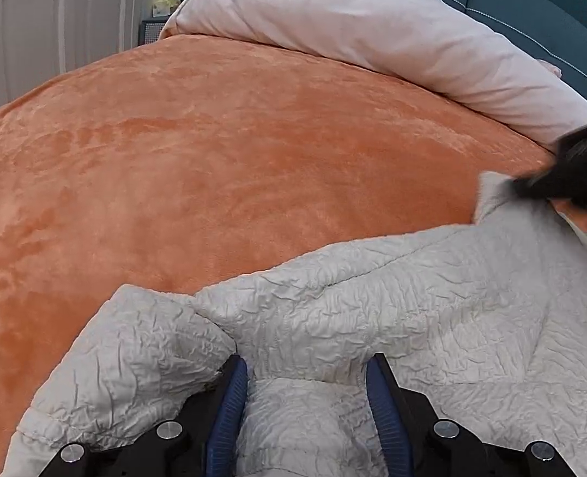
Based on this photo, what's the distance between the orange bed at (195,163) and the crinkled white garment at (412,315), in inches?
6.4 in.
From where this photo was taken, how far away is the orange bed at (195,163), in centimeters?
21.2 cm.
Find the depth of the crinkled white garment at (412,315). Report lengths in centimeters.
12.6 cm.
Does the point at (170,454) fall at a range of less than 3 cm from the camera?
No.
